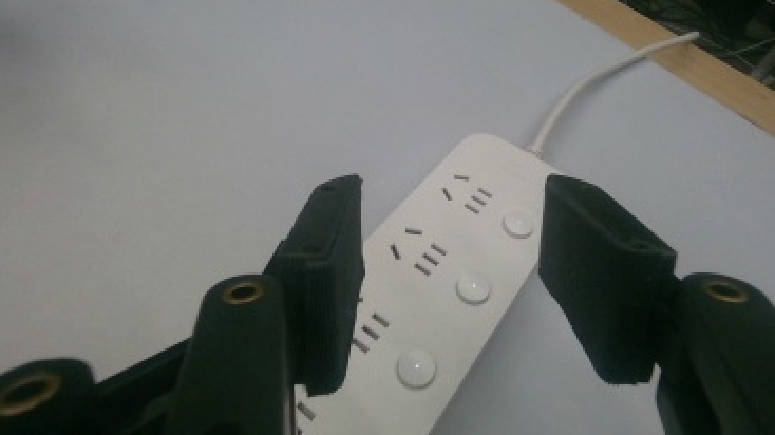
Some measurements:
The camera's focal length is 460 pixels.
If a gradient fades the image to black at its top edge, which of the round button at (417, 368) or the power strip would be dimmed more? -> The power strip.
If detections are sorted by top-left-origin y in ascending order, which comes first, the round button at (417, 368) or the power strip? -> The power strip.
